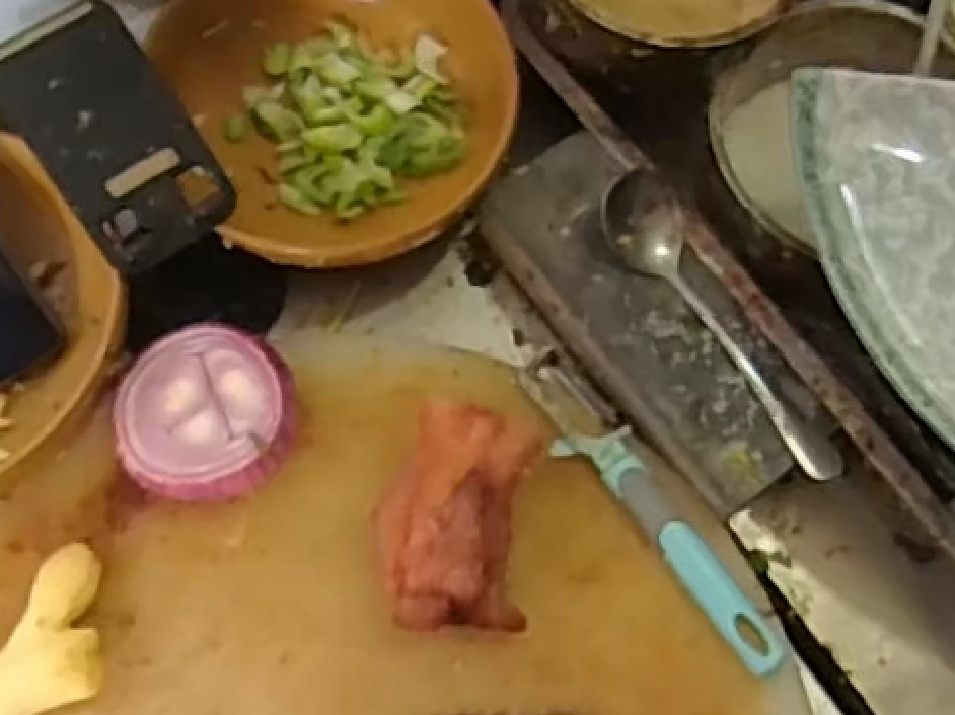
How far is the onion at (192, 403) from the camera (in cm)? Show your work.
Opposite edges: (112, 413), (295, 413)
Real size ≈ 8.6 cm
Apparent size = 295 − 112 = 183 px
Focal length ≈ 1130 px
Depth = focal length × real size ÷ apparent size = 1130 × 8.6 ÷ 183 = 53.1 cm
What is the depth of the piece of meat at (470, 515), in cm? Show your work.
Opposite edges: (439, 398), (439, 629)
Real size ≈ 10.4 cm
Apparent size = 629 − 398 = 231 px
Depth = focal length × real size ÷ apparent size = 1130 × 10.4 ÷ 231 = 50.9 cm
